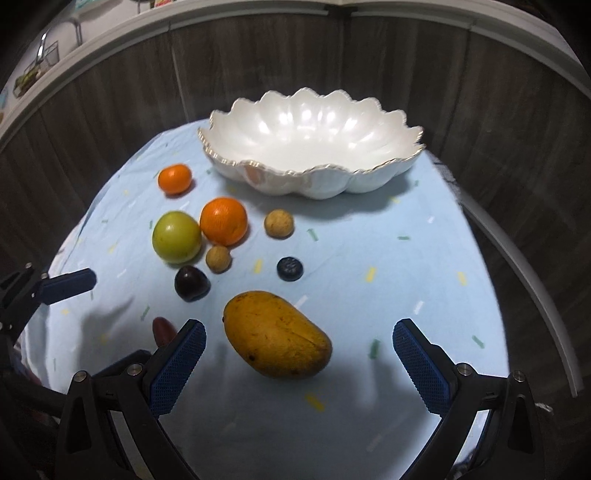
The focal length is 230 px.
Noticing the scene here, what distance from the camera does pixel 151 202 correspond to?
0.26 metres

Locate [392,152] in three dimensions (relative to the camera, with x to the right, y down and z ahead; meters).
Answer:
(0.127, -0.138, 0.269)

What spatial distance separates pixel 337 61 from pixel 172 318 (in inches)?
28.01

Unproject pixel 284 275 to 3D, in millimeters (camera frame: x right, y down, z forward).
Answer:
(-12, 17, 183)

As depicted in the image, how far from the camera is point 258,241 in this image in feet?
0.70

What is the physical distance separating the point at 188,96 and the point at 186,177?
35.4 centimetres

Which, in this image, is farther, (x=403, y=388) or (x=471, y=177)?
(x=471, y=177)

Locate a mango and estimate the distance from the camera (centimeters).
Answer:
(277, 336), 12.6 centimeters

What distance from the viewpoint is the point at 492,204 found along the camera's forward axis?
28.7 cm

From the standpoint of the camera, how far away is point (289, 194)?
25.0 centimetres

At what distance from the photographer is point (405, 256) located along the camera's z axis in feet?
0.64

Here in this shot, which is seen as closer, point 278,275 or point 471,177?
point 278,275

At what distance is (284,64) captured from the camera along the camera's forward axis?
436mm

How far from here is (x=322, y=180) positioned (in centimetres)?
17.8

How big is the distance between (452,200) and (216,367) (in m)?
0.31

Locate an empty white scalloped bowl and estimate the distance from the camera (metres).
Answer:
(310, 140), 0.328 metres

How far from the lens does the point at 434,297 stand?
168 mm

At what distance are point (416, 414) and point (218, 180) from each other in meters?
0.33

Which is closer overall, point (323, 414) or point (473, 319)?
point (323, 414)
